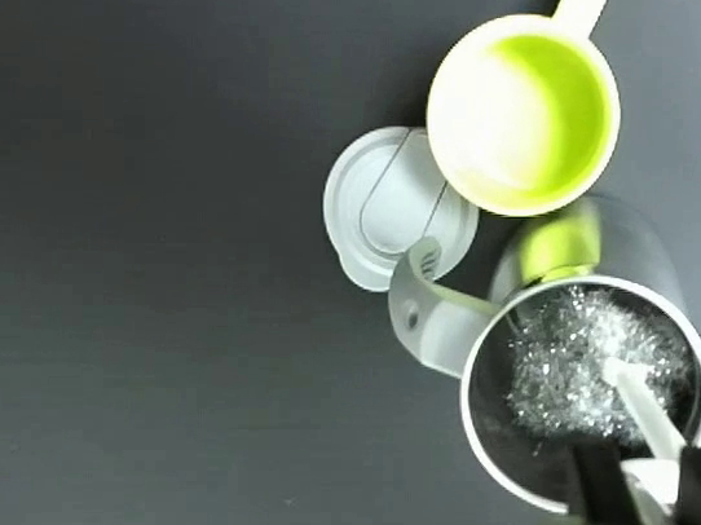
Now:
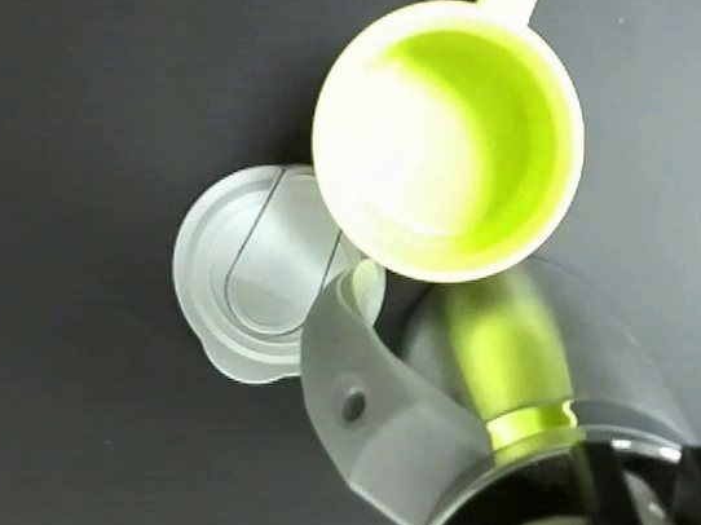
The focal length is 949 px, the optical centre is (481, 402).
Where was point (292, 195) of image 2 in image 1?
[415, 149]
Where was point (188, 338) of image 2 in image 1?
[330, 253]
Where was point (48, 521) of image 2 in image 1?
[216, 383]
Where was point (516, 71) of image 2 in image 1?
[580, 68]
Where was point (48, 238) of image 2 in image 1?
[237, 171]
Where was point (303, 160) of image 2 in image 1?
[422, 125]
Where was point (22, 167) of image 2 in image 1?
[224, 117]
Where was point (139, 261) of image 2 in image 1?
[299, 192]
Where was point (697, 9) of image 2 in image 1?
out of view
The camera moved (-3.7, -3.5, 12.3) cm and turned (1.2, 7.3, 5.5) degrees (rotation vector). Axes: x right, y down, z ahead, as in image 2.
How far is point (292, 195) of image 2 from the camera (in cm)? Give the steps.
In image 1: (415, 149)
Lens distortion: small
With the camera's turn undone = (415, 149) rotated by (-1.2, -7.3, -5.5) degrees = (269, 179)
Shift in x = 269 - 292 = -23 px
Pixels from centre = 269 - 481 = -212 px
Depth = (focal length * move right - pixels from centre * move ahead) / shift = (949 * (-3.7) - (-212) * 12.3) / (-23) = (-3511.3 - (-2607.6)) / (-23) = -903.7 / (-23) = 39.3 cm
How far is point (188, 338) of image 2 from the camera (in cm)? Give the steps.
In image 1: (330, 253)
Lens distortion: small
With the camera's turn undone = (330, 253) rotated by (-1.2, -7.3, -5.5) degrees = (190, 291)
Shift in y = 291 - 338 = -47 px
Pixels from centre = 291 - 402 = -111 px
Depth = (focal length * move down - pixels from centre * move ahead) / shift = (949 * (-3.5) - (-111) * 12.3) / (-47) = (-3321.5 - (-1365.3)) / (-47) = -1956.2 / (-47) = 41.6 cm
